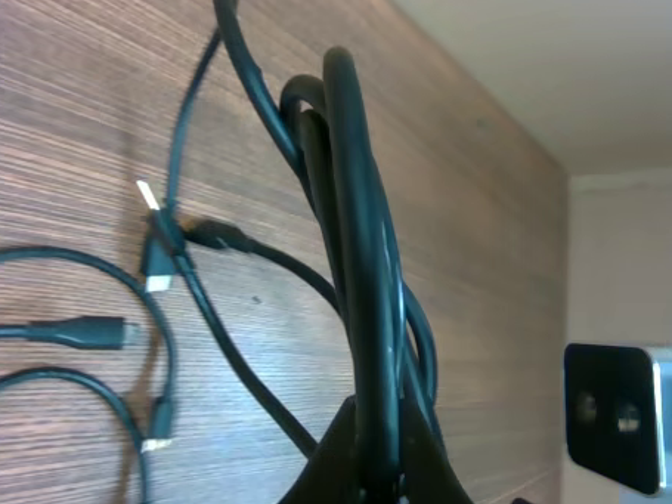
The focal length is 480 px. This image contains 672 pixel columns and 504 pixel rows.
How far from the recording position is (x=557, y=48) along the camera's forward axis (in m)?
0.498

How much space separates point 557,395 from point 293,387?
575 millimetres

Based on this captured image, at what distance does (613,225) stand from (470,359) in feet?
1.407

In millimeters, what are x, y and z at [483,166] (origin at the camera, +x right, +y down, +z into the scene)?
(185, -107, 586)

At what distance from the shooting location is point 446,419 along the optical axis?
0.502 meters

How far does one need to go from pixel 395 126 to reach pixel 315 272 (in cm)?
17.6

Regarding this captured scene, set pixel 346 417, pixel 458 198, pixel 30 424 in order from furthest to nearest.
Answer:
pixel 458 198 > pixel 30 424 > pixel 346 417

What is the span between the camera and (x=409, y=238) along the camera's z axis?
0.465 m

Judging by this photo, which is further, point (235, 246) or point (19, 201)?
point (235, 246)

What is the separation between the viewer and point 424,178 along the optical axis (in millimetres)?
487

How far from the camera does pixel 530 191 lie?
697mm

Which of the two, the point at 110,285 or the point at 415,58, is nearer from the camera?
the point at 110,285

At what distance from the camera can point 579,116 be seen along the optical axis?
62.4 centimetres

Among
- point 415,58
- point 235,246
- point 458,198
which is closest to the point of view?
point 235,246

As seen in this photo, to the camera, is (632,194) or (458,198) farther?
(632,194)

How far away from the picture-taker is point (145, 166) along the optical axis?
0.282 metres

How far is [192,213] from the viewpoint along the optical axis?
30.1cm

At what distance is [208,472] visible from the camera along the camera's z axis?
0.991ft

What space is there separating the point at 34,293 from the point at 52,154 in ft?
0.224

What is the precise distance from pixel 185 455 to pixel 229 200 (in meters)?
0.158

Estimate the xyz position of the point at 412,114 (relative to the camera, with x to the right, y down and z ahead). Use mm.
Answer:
(78, -138, 478)

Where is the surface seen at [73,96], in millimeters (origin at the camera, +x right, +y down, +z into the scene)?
(-133, -79, 256)

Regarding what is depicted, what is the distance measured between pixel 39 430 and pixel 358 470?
0.232 m
